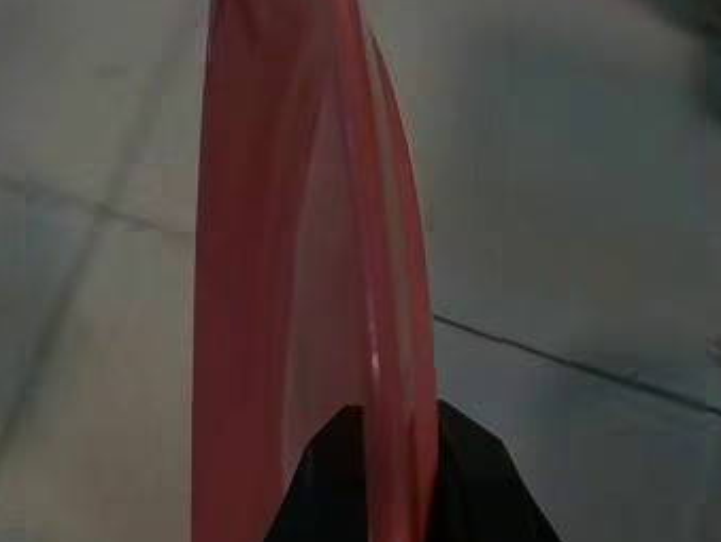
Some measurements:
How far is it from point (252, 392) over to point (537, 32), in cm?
77.1 centimeters
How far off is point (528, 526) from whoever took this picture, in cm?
7.9 centimeters
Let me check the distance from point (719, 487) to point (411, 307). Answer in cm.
72.4 centimeters
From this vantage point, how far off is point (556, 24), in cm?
88.3 centimeters
